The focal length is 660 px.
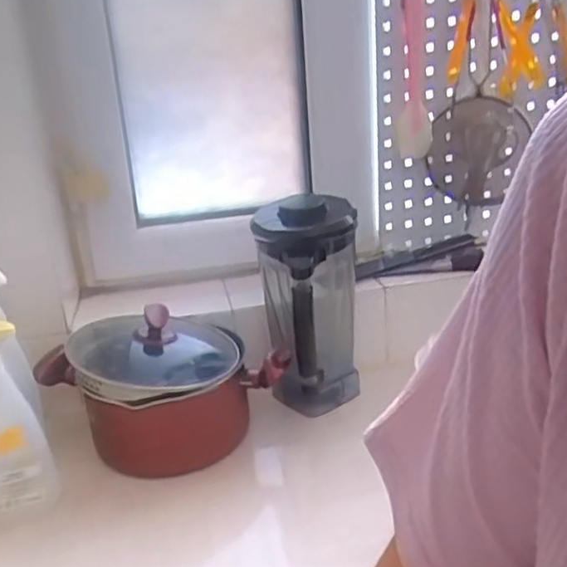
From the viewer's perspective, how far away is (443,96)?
43.44 inches

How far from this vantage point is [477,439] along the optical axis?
24.7 centimetres

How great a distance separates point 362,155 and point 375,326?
0.314m

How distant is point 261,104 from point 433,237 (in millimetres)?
402

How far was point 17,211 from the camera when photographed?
1.241 metres

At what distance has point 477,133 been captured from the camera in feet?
3.680

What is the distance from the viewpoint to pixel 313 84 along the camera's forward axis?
1.060 m

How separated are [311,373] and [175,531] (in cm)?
27.1

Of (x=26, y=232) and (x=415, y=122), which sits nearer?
(x=415, y=122)

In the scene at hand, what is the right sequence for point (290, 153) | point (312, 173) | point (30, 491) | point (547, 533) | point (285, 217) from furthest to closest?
1. point (290, 153)
2. point (312, 173)
3. point (285, 217)
4. point (30, 491)
5. point (547, 533)

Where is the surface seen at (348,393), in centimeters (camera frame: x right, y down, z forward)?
(10.0, 17.1, 102.6)

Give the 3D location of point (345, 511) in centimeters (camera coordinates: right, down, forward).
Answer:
(8.1, 29.6, 86.0)

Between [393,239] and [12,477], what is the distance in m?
0.741

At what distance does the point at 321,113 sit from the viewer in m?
1.099

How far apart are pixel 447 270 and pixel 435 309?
0.072 m

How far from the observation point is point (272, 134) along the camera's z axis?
1.248 metres

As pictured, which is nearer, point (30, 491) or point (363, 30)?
point (30, 491)

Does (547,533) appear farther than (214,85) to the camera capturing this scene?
No

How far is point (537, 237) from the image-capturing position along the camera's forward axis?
22.5 cm

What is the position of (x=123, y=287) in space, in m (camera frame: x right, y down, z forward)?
(-0.300, 0.008, 1.236)

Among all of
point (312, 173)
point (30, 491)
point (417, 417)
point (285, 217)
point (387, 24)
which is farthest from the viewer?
point (312, 173)

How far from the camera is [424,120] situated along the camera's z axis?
43.87 inches

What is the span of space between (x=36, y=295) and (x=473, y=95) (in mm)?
816
